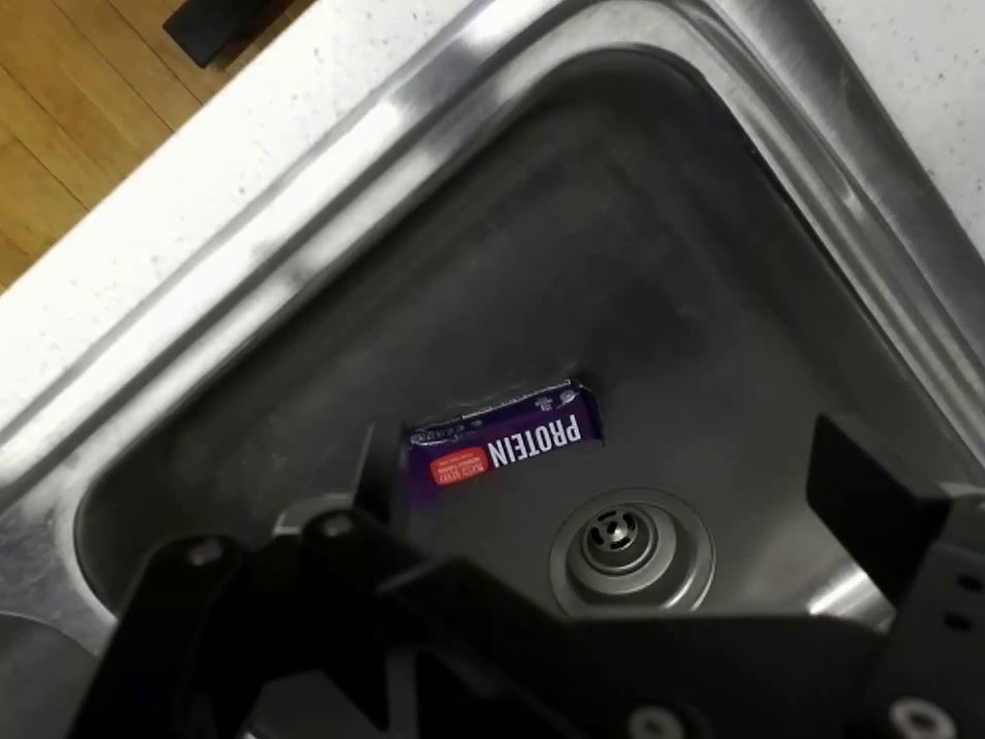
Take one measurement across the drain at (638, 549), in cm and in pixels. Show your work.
Physical size ≈ 11.0 cm
Edges: (551, 557), (710, 543)
Apparent size = √((710 - 551)² + (557 - 543)²) = 160 px
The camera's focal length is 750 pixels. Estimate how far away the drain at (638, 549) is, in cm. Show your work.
Depth = focal length · physical size / apparent size = 750 · 11.0 / 160 = 51.6 cm
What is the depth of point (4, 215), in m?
1.128
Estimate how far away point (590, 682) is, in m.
0.076
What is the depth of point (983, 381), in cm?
34.9
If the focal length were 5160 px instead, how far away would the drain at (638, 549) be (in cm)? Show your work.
Depth = focal length · physical size / apparent size = 5160 · 11.0 / 160 = 354.8 cm
